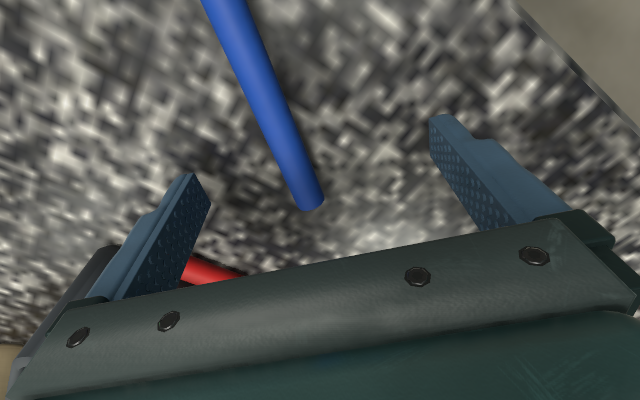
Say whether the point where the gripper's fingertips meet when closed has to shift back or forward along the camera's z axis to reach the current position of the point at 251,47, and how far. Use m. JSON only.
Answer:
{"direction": "back", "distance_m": 0.029}

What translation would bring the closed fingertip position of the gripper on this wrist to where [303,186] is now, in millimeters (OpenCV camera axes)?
(-4, 11, 8)

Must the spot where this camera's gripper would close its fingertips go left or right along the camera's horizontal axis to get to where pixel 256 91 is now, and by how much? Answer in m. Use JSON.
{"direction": "left", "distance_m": 0.022}

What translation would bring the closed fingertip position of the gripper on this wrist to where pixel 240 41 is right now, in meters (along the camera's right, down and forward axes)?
(-0.026, -0.043, -0.031)

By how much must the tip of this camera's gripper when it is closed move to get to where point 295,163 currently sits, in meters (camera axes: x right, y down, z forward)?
(-0.008, 0.000, 0.000)

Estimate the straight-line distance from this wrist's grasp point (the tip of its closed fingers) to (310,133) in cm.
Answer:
1.8

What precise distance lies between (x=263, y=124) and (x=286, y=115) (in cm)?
1.1

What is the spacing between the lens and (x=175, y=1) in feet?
0.412

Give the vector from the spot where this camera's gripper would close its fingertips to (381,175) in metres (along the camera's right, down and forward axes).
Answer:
(0.038, 0.004, 0.024)

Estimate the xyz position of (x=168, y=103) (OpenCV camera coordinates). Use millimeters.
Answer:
(-71, -45, 149)

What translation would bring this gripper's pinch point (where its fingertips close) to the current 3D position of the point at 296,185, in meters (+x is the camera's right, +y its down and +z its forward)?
(-0.008, 0.010, 0.008)

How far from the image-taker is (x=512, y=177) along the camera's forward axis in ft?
0.307

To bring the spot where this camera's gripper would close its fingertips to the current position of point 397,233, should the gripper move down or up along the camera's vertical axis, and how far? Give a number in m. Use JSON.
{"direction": "down", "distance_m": 0.039}

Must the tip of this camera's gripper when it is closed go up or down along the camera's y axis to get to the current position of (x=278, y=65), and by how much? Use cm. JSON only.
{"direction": "up", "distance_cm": 4.3}

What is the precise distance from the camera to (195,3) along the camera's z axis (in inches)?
4.96

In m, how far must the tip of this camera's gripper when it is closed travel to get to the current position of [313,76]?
0.040

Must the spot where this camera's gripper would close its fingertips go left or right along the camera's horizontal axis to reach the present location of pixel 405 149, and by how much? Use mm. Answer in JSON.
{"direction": "right", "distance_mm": 49}

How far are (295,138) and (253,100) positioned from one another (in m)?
0.025

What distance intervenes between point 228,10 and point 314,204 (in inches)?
3.68

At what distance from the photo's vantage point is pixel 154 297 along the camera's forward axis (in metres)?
0.071
